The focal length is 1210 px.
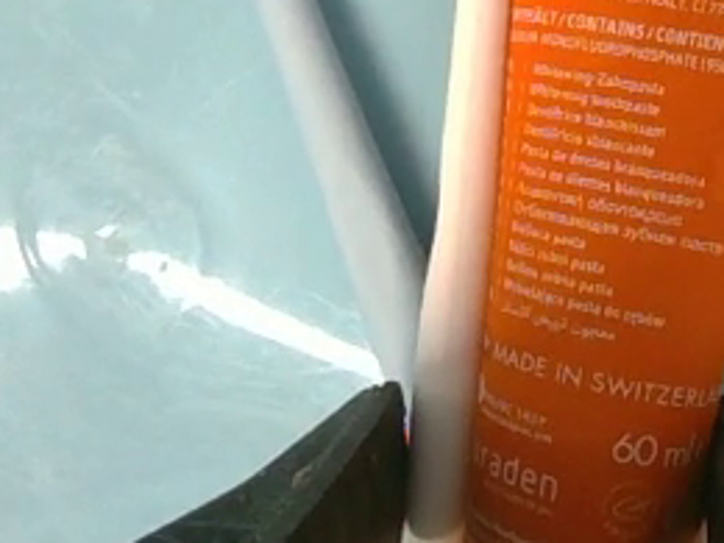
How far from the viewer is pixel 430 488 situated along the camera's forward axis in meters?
0.139

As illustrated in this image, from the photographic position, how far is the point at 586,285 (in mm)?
124

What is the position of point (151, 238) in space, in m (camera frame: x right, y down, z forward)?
(-0.028, -0.005, 0.175)

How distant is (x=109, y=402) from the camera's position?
0.188m

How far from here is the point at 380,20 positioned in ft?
0.501

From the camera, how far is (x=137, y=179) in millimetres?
171

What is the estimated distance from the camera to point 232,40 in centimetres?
15.9

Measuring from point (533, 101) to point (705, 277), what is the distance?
0.083ft

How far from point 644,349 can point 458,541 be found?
0.033 m

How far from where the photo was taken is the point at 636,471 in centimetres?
12.8

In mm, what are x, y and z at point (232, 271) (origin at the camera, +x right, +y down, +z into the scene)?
(-17, 0, 173)

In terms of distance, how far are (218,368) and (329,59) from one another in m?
0.050

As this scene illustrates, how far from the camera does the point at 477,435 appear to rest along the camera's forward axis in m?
0.135

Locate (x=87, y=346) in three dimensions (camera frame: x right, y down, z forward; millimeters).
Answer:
(-38, 11, 185)

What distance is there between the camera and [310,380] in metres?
0.177

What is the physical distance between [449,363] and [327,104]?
1.65 inches

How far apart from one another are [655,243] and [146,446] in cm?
9.6

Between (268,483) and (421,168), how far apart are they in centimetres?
5.8
